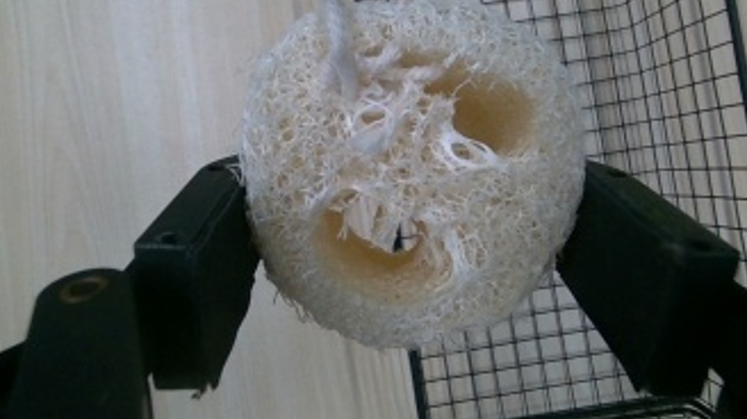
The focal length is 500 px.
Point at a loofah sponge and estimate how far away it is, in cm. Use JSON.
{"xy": [411, 155], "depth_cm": 6.9}
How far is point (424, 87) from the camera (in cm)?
6.9
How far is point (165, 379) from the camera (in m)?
0.07
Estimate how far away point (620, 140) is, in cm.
26.6
